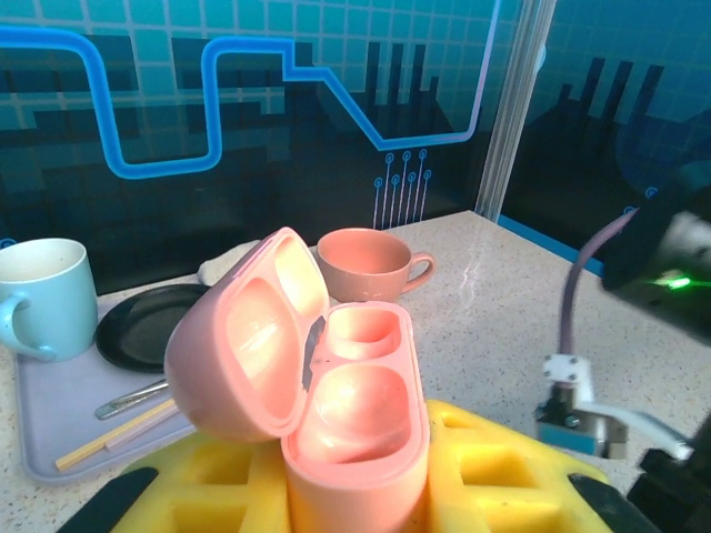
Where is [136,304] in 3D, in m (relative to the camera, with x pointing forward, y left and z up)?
(0.487, 0.249, -0.044)

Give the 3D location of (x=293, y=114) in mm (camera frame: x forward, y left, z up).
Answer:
(583, 83, 204)

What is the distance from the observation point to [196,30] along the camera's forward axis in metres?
0.473

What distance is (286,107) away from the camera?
1.874ft

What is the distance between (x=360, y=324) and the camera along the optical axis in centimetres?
10.4

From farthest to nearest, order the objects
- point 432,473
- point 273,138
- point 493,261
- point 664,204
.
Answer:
point 493,261, point 273,138, point 664,204, point 432,473

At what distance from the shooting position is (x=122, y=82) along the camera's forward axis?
0.456 meters

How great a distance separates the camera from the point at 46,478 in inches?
12.70

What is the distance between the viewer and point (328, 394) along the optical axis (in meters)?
0.073

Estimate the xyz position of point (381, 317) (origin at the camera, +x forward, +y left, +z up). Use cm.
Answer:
(10.3, -0.6, -1.2)

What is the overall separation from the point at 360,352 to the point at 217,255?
560 mm

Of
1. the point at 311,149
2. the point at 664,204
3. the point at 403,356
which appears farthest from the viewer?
the point at 311,149

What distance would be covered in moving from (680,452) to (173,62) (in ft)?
1.791

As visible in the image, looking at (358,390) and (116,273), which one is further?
(116,273)

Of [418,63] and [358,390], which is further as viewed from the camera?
[418,63]

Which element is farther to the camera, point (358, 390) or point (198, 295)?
point (198, 295)

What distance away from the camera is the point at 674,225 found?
17.3cm

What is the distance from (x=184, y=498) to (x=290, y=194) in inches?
23.57

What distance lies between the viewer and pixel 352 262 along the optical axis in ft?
1.896

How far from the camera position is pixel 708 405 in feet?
1.485

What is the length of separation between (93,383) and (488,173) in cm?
74.2

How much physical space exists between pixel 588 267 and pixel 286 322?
76.2 centimetres

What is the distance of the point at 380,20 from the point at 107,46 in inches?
13.63
